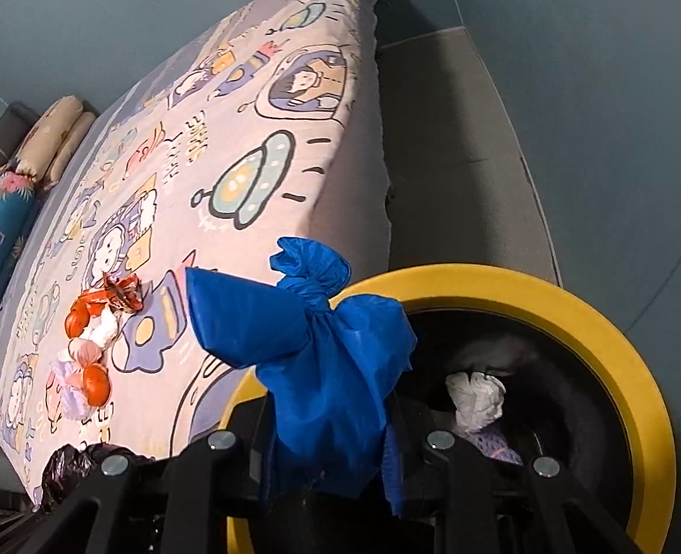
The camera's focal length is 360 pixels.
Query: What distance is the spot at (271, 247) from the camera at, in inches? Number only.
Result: 14.7
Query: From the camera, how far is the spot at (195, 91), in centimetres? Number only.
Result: 76.8
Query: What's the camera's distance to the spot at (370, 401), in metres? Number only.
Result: 0.095
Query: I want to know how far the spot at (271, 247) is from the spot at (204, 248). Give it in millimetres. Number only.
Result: 111
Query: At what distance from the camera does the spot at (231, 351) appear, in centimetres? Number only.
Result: 8.0
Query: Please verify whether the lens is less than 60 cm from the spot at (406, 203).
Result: no
